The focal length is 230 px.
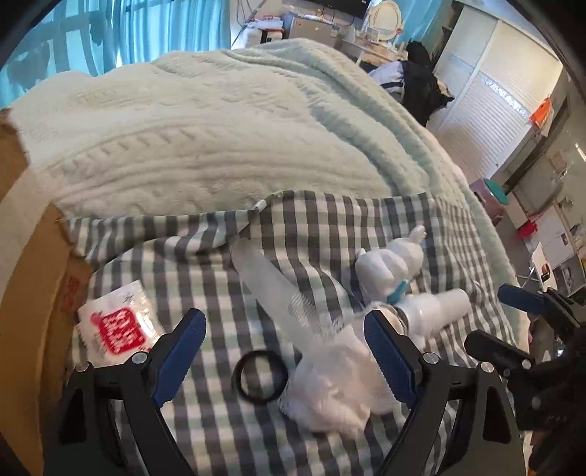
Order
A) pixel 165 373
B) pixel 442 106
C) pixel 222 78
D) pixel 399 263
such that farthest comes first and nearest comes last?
pixel 442 106, pixel 222 78, pixel 399 263, pixel 165 373

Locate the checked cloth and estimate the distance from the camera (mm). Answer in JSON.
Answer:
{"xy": [330, 220], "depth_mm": 186}

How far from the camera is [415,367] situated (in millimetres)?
61

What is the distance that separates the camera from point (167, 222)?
159 mm

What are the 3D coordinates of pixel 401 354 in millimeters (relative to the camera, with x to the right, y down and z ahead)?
(44, 39, 70)

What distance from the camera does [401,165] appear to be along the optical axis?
0.237 metres

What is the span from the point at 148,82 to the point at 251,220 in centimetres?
38.3

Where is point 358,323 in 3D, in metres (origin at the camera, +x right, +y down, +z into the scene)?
(0.048, 0.049, 0.137)

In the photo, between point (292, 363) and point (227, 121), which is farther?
point (227, 121)

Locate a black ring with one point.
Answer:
(260, 376)

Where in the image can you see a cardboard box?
(29, 293)

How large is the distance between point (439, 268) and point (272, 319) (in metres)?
0.171

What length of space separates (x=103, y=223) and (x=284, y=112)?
0.257 m

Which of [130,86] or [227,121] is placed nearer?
[227,121]

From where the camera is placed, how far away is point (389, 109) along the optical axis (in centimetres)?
29.8

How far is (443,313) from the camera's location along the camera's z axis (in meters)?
0.155

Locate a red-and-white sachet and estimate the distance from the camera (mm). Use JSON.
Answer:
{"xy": [117, 330], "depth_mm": 113}

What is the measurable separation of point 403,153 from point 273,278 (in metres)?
0.252

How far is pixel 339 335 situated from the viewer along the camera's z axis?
0.422 ft

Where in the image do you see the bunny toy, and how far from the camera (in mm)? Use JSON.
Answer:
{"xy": [392, 263], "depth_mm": 161}

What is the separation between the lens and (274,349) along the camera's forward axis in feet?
0.489

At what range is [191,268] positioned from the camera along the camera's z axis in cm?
15.9
